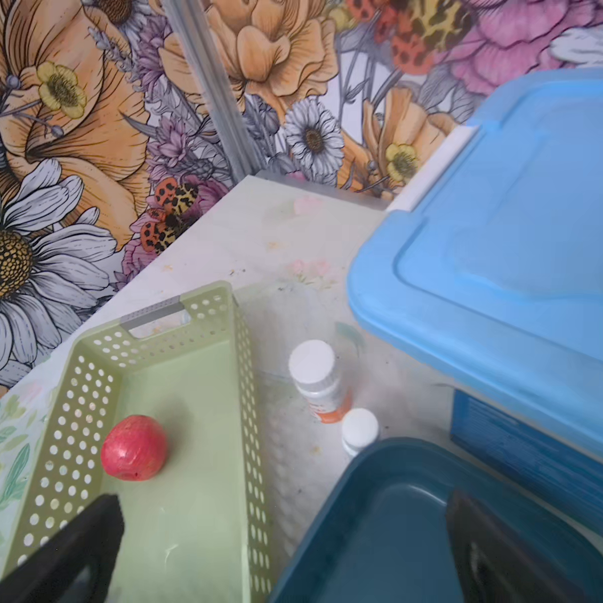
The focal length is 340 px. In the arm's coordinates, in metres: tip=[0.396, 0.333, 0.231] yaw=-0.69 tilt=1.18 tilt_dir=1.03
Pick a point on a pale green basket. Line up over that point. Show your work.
Pale green basket: at (194, 551)
Spot straight below the gripper: (377, 576)
Offset right in the picture ≈ -0.159 m
Offset up in the picture ≈ 0.018 m
Picture right, in the arm's axes = (cos(yaw), sin(yaw)) = (cos(-0.69), sin(-0.69)) = (0.771, -0.637)
Picture up, in the arm's axes = (-sin(yaw), cos(yaw)) = (0.637, 0.771)
Move = offset right * picture right + offset up * picture up = -0.159 * (0.771, -0.637) + 0.018 * (0.637, 0.771) = (-0.111, 0.115) m
Goal = tip + move = (0.396, 0.333) + (-0.111, 0.115) = (0.285, 0.448) m
Length of the move = sqrt((-0.111)^2 + 0.115^2) = 0.160 m
Lined up to begin with (within 0.02 m)? 0.160 >= 0.02, so no
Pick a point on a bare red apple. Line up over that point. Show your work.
Bare red apple: at (134, 446)
Spot straight below the gripper: (377, 576)
Offset right in the picture ≈ -0.215 m
Offset up in the picture ≈ 0.095 m
Picture right, in the arm's axes = (cos(yaw), sin(yaw)) = (cos(-0.69), sin(-0.69)) = (0.771, -0.637)
Picture up, in the arm's axes = (-sin(yaw), cos(yaw)) = (0.637, 0.771)
Move = offset right * picture right + offset up * picture up = -0.215 * (0.771, -0.637) + 0.095 * (0.637, 0.771) = (-0.105, 0.210) m
Goal = tip + move = (0.396, 0.333) + (-0.105, 0.210) = (0.291, 0.543) m
Length of the move = sqrt((-0.105)^2 + 0.210^2) = 0.235 m
Lined up to begin with (within 0.02 m)? 0.235 >= 0.02, so no
